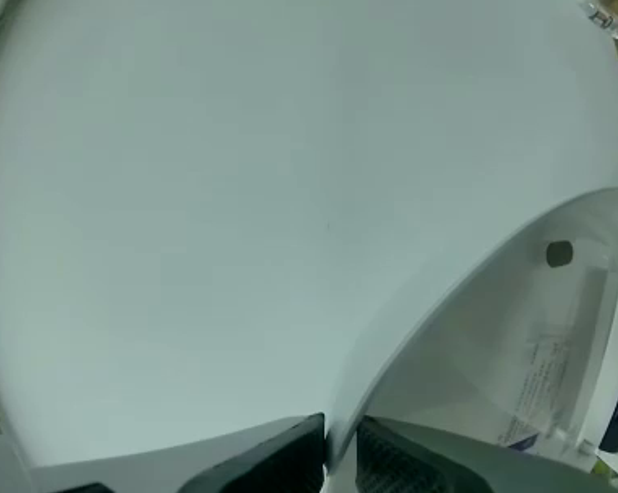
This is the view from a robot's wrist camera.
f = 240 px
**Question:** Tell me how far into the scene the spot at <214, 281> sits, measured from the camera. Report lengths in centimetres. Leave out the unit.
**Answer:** 42.3

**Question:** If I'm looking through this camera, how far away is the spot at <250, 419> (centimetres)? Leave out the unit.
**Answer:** 42.0

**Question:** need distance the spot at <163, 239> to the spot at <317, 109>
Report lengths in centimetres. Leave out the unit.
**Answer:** 35.0

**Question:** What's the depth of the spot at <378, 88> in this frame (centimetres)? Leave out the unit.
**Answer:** 39.7

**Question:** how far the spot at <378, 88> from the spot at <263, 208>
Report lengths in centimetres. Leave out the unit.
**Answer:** 28.8

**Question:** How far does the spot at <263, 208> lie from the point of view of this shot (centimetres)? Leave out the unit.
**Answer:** 41.4

